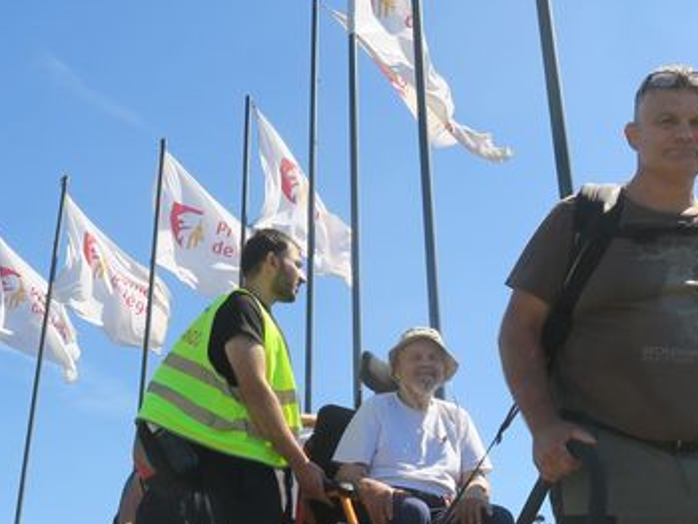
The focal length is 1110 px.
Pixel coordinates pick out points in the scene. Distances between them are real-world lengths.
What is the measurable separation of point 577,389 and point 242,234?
544 inches

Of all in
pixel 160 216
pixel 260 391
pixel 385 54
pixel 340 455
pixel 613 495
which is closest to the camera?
pixel 613 495

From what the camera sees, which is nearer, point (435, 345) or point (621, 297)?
point (621, 297)

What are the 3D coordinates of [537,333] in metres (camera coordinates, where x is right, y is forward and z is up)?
(0.43, 2.50, -0.16)

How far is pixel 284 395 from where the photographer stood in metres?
3.94

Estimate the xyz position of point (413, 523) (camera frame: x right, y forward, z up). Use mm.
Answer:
(239, 4043, -966)

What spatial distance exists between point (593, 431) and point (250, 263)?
2.05 m

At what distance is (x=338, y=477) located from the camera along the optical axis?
4306 millimetres

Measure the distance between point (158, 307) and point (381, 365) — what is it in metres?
13.6

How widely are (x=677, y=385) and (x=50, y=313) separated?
17.8 metres

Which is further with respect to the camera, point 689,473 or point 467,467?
point 467,467

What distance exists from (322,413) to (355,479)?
832 millimetres

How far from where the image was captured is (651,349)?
2.37 meters

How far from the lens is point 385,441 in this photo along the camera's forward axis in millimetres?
4462

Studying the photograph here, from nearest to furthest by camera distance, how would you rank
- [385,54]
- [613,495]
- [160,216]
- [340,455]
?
[613,495] → [340,455] → [385,54] → [160,216]

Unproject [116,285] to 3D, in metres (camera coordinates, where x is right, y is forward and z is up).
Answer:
(-3.89, 18.76, -0.41)

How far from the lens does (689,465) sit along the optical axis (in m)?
2.29

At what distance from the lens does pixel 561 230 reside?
2539 mm

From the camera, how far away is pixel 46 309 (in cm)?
1822

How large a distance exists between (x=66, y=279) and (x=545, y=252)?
16702 millimetres

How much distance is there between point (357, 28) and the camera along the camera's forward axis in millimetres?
11516

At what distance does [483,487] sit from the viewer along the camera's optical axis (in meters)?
4.25

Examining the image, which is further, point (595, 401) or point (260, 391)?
point (260, 391)
